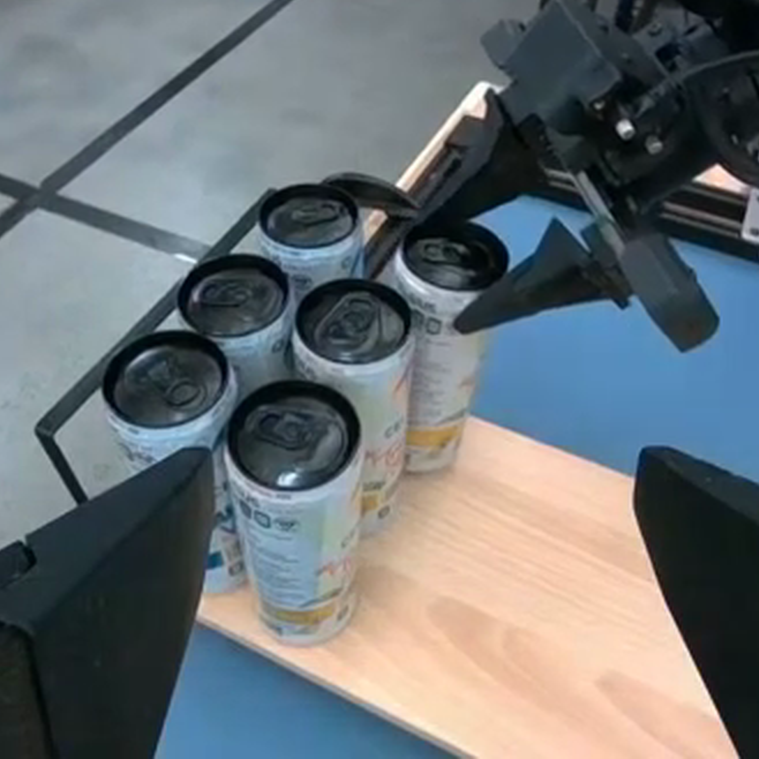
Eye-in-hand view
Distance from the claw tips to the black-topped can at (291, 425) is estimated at 21 centimetres.
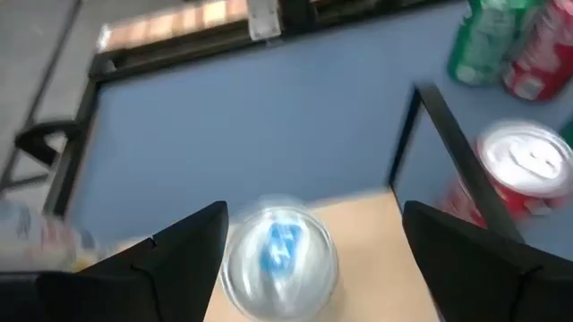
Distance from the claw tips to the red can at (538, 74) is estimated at 36 centimetres.
